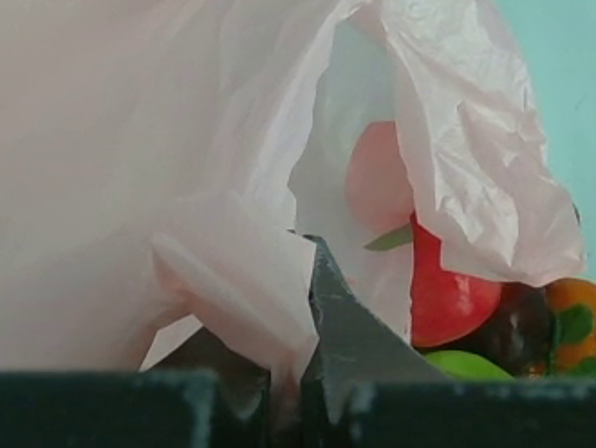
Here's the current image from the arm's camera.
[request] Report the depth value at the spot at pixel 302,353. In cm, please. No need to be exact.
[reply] about 9 centimetres
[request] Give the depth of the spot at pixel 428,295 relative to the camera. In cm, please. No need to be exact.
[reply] about 36 centimetres
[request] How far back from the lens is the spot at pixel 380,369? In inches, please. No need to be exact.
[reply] about 3 inches
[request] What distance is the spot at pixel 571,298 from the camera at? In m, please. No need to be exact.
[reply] about 0.48 metres
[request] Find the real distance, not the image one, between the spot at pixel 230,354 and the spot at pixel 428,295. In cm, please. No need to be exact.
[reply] about 28 centimetres
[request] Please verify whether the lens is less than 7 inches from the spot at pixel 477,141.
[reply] no
